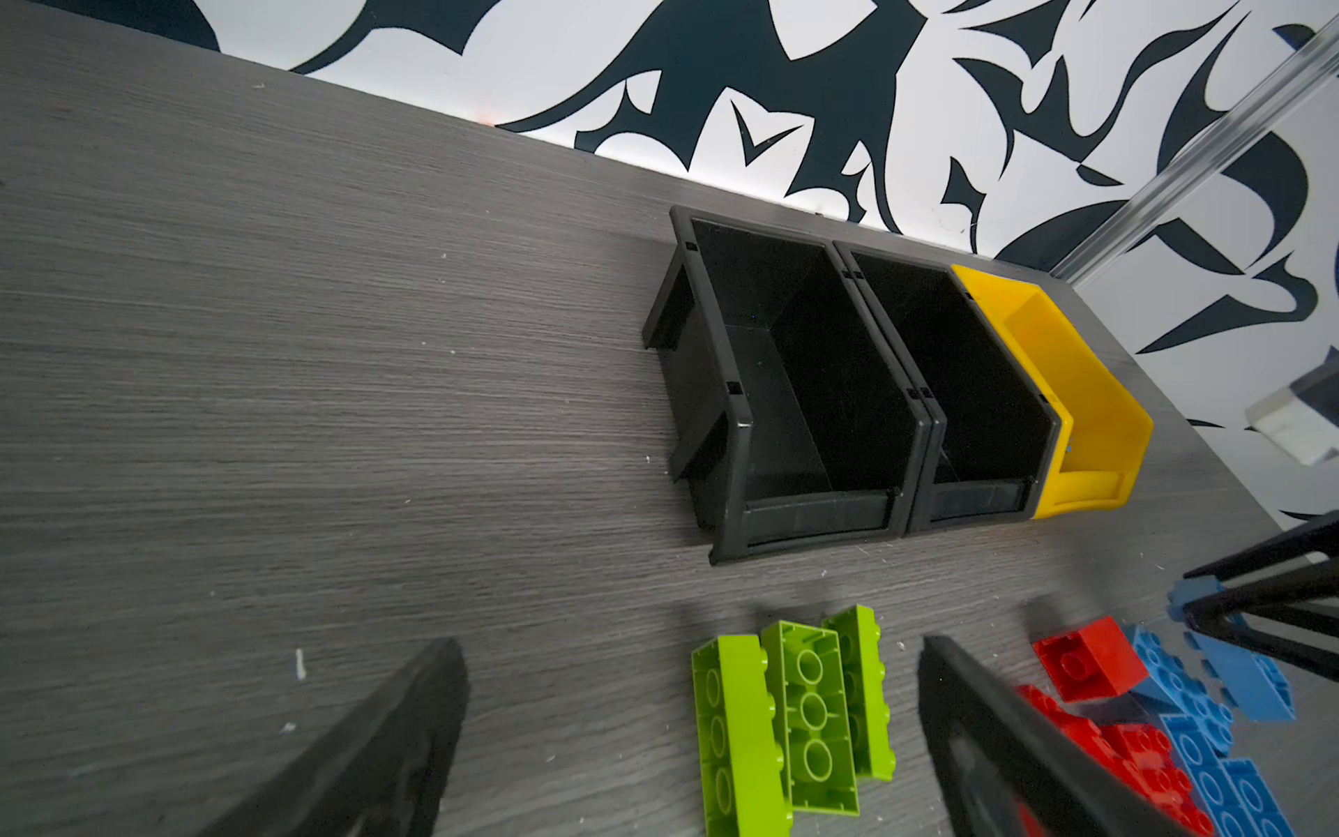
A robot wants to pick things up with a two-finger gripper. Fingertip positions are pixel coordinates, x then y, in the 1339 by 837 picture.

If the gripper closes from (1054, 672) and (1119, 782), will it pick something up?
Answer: No

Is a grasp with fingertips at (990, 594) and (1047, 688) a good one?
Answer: No

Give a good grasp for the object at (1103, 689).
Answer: [[1044, 614], [1105, 715]]

